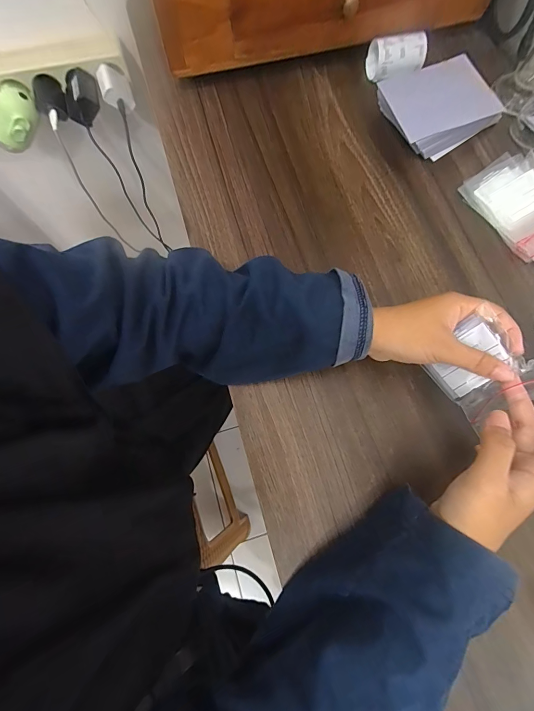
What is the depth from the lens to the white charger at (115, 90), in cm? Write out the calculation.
Edge pixels: (103, 63), (117, 108)
True size parallel to the image plane ≈ 6.8 cm
Size in the image = √((117 − 103)² + (108 − 63)²) = 47 px
Focal length ≈ 340 px
Distance from the camera = focal length × true size / size in the image = 340 × 6.8 / 47 = 49.2 cm
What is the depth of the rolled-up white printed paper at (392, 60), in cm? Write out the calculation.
Edge pixels: (365, 58), (426, 57)
True size parallel to the image plane ≈ 7.0 cm
Size in the image = √((426 − 365)² + (58 − 57)²) = 61 px
Distance from the camera = focal length × true size / size in the image = 340 × 7.0 / 61 = 39.0 cm
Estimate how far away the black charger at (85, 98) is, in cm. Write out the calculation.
Edge pixels: (81, 69), (84, 126)
True size parallel to the image plane ≈ 8.3 cm
Size in the image = √((84 − 81)² + (126 − 69)²) = 57 px
Distance from the camera = focal length × true size / size in the image = 340 × 8.3 / 57 = 49.5 cm
